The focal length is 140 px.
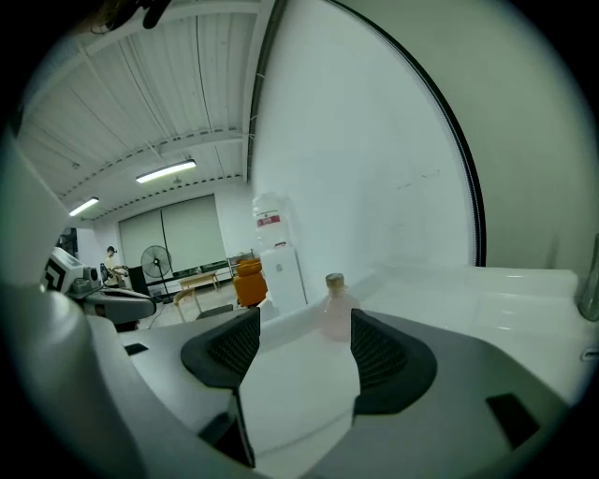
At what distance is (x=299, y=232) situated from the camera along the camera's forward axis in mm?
987

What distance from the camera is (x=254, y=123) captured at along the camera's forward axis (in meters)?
1.851

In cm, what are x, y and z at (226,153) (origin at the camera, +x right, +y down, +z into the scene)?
(-161.6, -185.8, 259.3)

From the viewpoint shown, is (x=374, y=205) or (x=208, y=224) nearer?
(x=374, y=205)

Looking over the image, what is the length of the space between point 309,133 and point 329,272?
0.721 m

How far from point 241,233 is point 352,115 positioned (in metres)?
3.868

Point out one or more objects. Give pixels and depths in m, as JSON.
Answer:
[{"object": "bottle", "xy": [337, 307], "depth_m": 0.208}]

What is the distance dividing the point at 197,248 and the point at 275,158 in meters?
3.588

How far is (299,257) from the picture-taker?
3.624 feet

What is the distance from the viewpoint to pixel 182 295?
90.2 centimetres

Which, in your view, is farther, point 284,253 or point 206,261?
point 206,261

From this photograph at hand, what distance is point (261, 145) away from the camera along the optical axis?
1670 mm

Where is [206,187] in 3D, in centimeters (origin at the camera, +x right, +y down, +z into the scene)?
(-268.2, -146.1, 342.6)

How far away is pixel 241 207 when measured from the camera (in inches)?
148.43

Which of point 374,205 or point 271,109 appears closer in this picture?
point 374,205

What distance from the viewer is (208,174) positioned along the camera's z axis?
3147mm

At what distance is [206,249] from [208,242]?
191 mm

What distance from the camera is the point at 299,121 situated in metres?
0.666
